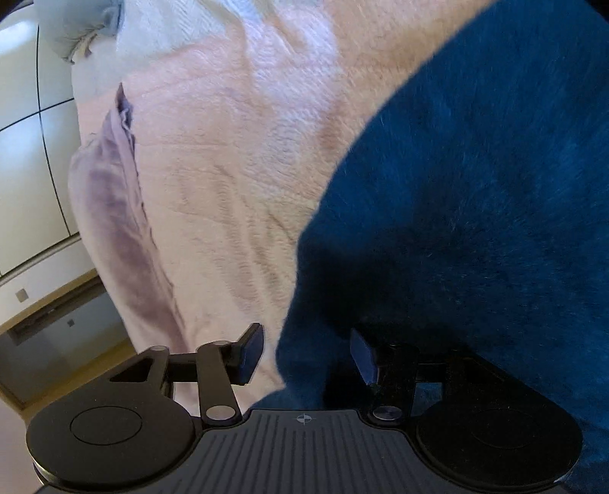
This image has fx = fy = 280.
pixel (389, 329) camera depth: 5 inches
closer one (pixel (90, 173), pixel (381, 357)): pixel (381, 357)
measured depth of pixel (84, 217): 13 inches
